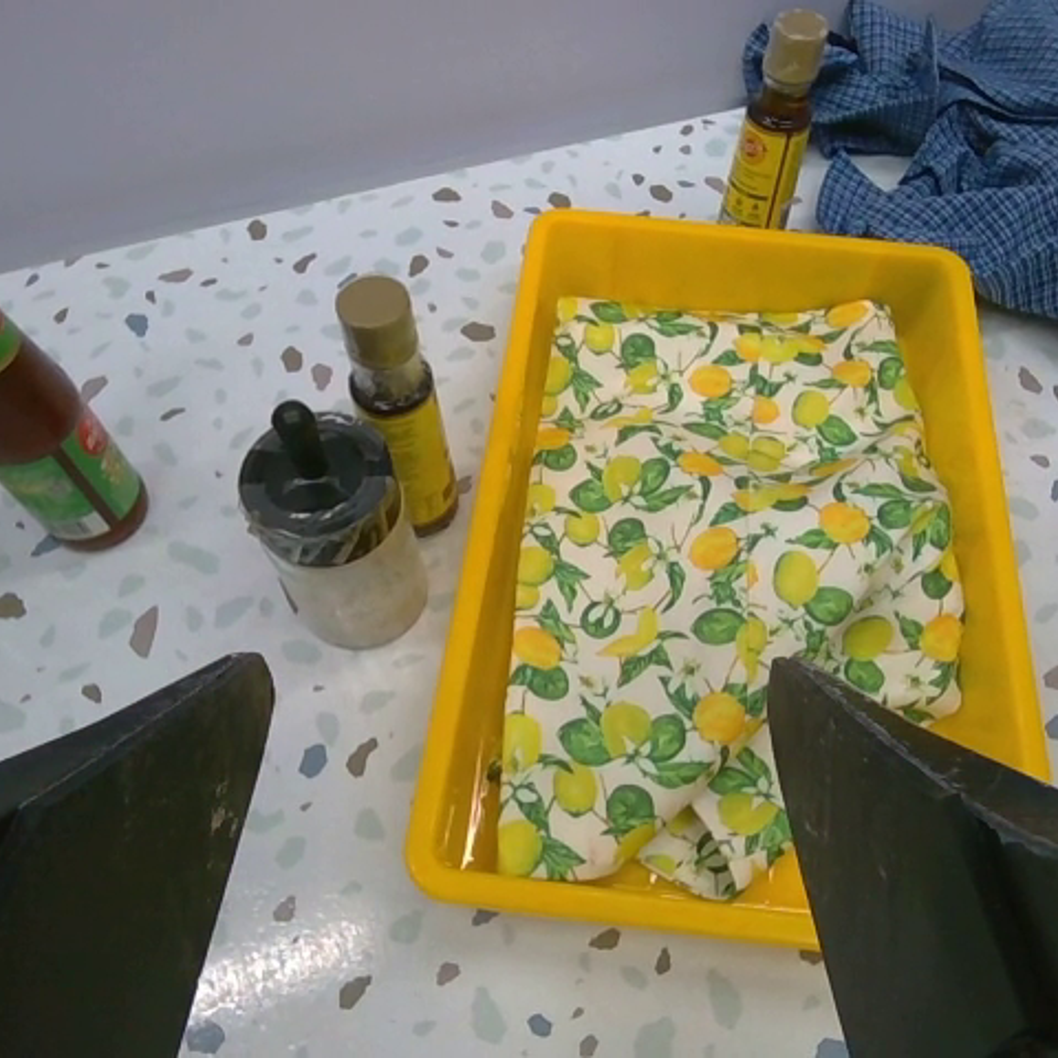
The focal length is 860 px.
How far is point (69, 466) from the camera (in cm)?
39.0
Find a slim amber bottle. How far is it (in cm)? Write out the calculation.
Pixel: (397, 408)
Edges: (361, 414), (435, 393)
Size in the image = √((435 - 361)² + (414 - 393)²) = 77 px
Physical size ≈ 3.3 cm
Distance from the camera = focal length · physical size / size in the image = 860 · 3.3 / 77 = 36.9 cm
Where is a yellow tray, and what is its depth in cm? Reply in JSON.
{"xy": [728, 239], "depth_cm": 48.4}
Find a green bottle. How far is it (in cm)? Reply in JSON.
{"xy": [12, 408], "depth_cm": 35.6}
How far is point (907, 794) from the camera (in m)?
0.09
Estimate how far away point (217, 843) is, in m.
0.12
